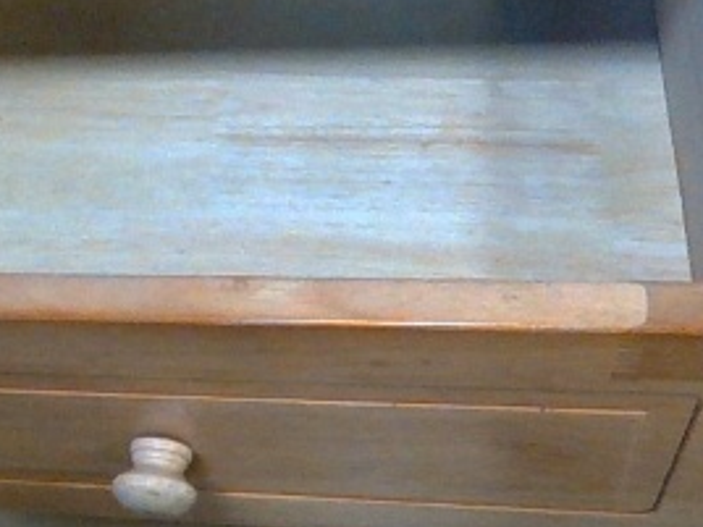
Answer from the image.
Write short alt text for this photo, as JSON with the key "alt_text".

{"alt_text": "Close-up of a brown piece of furniture with a bare, pale surface behind its front edge"}

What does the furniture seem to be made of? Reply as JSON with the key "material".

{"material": "wood"}

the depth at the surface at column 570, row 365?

246 millimeters

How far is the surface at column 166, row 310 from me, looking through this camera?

243 millimeters

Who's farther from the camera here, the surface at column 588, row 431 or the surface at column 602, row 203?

the surface at column 602, row 203

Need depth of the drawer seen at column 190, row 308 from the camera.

243 millimeters

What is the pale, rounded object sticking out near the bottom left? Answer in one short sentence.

It is a knob for pulling on the furniture.

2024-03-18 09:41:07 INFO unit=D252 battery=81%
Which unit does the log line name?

Unit D252

